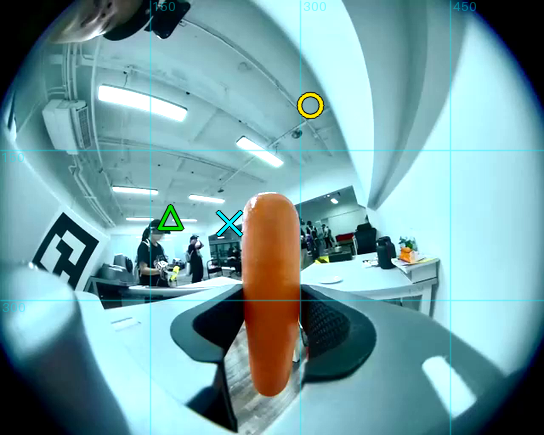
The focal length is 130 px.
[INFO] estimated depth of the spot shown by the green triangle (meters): 5.30
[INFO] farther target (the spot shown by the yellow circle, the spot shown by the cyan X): spot shown by the cyan X
